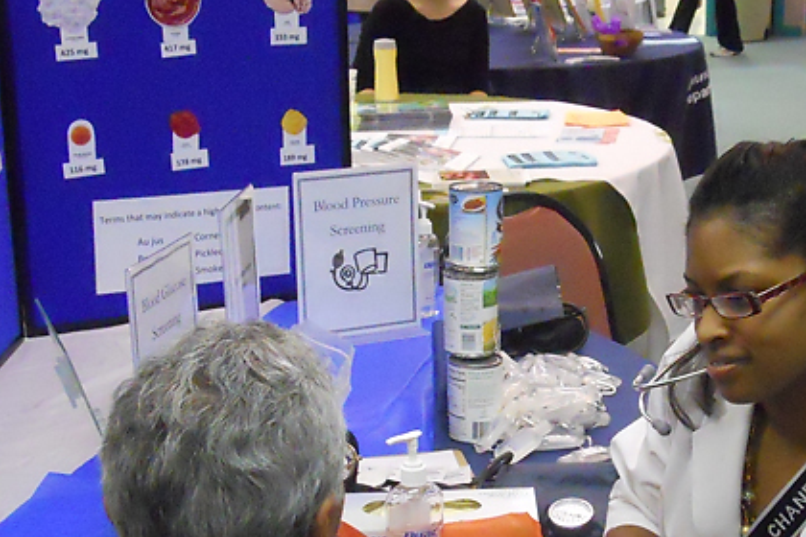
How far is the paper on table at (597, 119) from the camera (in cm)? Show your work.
Endpoints: (564, 119), (630, 119)
Actual span: about 20.6 cm
Span in pixels = 630 - 564 = 66 px
Focal length: about 1340 px
Depth = focal length * actual span / span in pixels = 1340 * 20.6 / 66 = 418.2 cm
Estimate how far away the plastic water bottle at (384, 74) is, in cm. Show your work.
Endpoints: (385, 38), (386, 101)
Actual span: about 20.9 cm
Span in pixels = sqrt((386 - 385)^2 + (101 - 38)^2) = 63 px
Depth = focal length * actual span / span in pixels = 1340 * 20.9 / 63 = 444.5 cm
